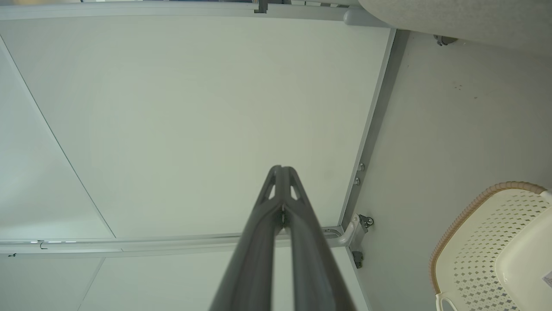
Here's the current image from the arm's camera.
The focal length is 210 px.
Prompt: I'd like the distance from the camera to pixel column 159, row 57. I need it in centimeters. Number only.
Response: 64.5

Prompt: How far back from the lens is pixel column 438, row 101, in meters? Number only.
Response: 0.576

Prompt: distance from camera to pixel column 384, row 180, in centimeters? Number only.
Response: 84.9

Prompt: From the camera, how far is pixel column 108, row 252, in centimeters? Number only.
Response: 101.0

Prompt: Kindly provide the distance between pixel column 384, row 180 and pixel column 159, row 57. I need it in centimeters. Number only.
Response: 91.4

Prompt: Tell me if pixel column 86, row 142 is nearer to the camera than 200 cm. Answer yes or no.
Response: Yes

